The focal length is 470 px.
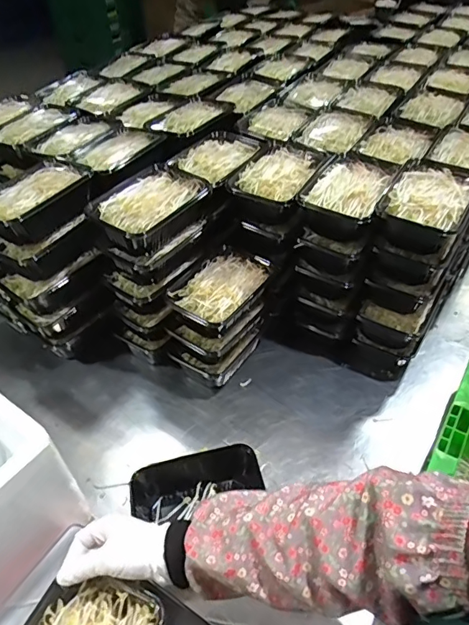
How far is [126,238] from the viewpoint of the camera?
677 millimetres

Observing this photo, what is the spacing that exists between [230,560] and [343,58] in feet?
3.91

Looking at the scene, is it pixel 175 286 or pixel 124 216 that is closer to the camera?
pixel 124 216

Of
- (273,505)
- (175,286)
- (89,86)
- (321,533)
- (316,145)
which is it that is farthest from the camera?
(89,86)

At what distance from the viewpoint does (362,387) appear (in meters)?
0.84

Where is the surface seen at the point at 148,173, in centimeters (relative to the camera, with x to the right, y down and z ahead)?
(-14.4, -23.3, 77.8)

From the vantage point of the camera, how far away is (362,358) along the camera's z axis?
0.85m

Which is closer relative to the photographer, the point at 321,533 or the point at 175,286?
the point at 321,533

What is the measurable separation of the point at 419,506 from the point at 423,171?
56.3 cm

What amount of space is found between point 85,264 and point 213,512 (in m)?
0.53

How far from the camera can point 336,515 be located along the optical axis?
15.94 inches

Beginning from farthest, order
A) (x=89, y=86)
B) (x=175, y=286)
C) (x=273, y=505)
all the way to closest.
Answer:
(x=89, y=86), (x=175, y=286), (x=273, y=505)

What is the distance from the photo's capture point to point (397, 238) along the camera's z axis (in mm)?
692

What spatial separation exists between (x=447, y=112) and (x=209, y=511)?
89.6 cm

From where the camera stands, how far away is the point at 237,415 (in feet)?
2.64

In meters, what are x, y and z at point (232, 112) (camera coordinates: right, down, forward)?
(-0.004, -0.413, 0.958)

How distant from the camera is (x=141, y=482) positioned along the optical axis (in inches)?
26.04

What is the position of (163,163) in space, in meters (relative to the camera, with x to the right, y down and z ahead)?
(-0.121, -0.256, 0.797)

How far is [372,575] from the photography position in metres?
0.39

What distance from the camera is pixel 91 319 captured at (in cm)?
87.1

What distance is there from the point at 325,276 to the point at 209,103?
18.04 inches

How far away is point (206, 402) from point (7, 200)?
46.5cm

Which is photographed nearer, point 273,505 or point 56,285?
point 273,505
